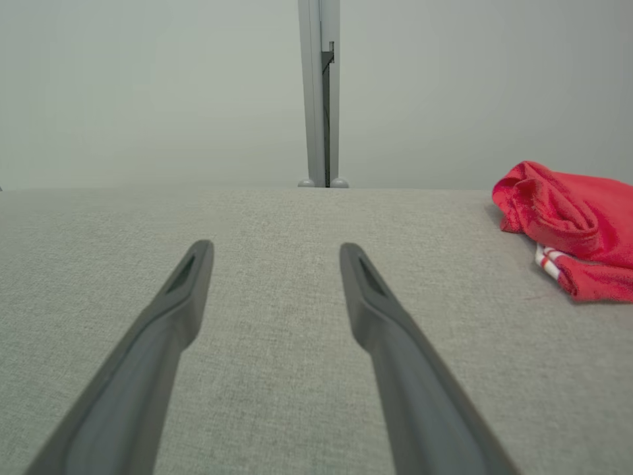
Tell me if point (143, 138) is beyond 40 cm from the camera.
yes
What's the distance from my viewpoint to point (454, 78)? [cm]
55.9 cm
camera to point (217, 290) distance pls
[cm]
23.8 cm
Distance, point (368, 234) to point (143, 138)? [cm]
63.6 cm
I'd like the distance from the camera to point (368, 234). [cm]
30.0 cm
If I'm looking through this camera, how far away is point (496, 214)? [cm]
33.2 cm
